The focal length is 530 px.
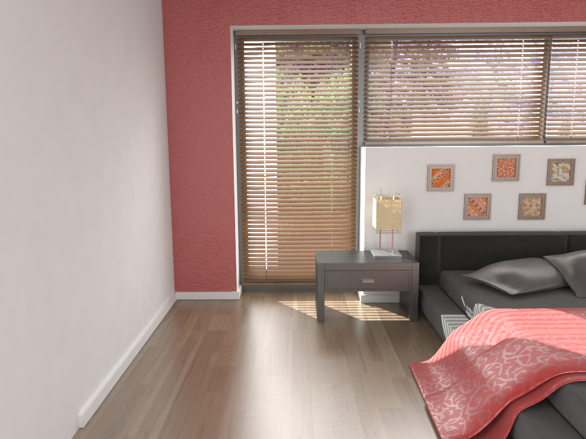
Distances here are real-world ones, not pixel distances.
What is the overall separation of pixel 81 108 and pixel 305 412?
1.75m

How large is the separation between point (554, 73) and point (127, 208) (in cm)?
336

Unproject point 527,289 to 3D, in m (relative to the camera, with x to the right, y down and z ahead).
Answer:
(1.43, 0.43, 3.21)

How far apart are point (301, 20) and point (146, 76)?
122cm

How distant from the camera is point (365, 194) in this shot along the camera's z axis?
3.99 metres

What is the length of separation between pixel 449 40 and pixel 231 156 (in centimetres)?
194

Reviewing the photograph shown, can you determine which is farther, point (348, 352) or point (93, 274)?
point (348, 352)

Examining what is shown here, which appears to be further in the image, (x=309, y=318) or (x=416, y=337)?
(x=309, y=318)

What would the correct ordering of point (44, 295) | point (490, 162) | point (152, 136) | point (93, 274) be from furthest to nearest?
point (490, 162) > point (152, 136) > point (93, 274) > point (44, 295)

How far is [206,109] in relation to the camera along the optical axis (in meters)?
4.00

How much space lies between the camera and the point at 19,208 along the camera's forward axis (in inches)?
73.4

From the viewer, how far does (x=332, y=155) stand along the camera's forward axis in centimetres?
428

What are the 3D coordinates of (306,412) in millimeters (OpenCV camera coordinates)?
(65, 911, 2486)

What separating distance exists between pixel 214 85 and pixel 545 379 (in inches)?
116

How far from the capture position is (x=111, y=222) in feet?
9.14

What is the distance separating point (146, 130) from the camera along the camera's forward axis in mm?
3467

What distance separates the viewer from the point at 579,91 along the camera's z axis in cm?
414

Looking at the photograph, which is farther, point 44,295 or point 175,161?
point 175,161

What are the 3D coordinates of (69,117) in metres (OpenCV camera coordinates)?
(-0.97, -0.44, 2.28)

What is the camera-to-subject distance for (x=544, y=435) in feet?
6.41

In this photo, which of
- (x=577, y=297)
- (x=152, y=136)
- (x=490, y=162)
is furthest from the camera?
(x=490, y=162)

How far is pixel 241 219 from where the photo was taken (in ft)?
14.1

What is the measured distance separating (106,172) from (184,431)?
1340 mm
